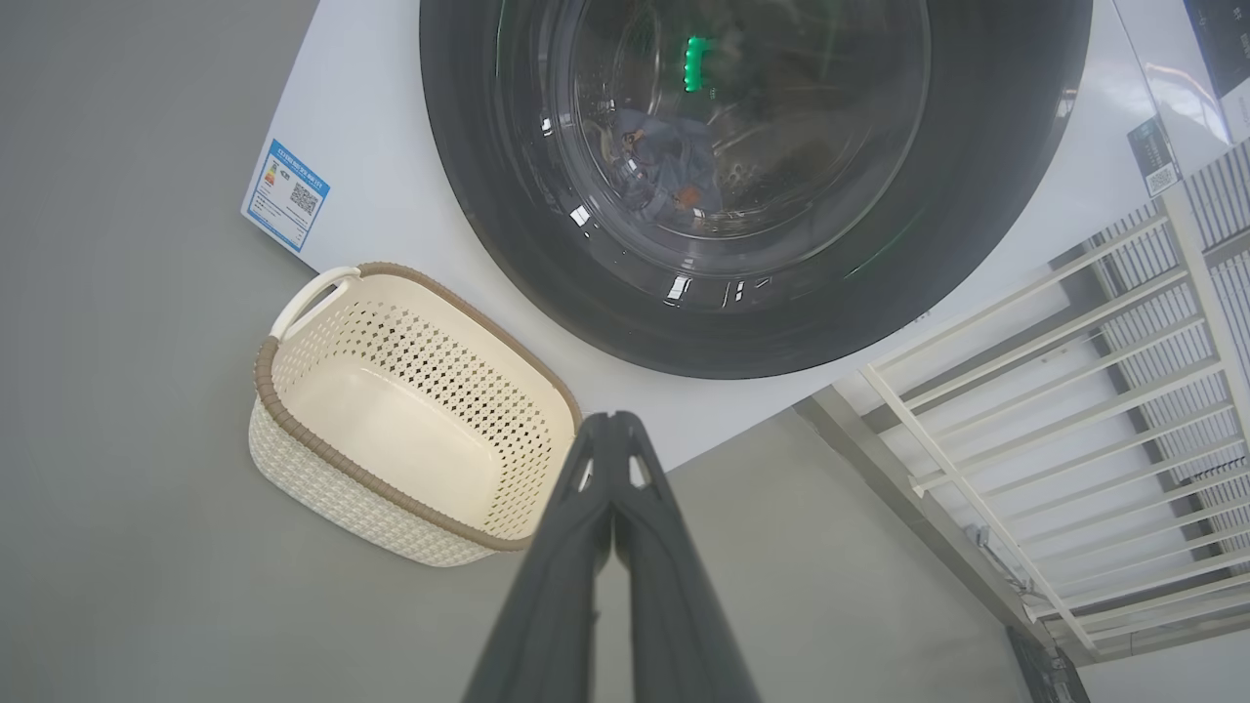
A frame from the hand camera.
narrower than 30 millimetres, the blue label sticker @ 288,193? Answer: Nope
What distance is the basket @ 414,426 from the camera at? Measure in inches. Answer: 21.6 inches or so.
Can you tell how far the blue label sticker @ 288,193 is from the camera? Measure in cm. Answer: It's 48.9 centimetres away.
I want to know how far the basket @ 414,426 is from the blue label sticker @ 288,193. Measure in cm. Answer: Best guess: 28.0 centimetres.
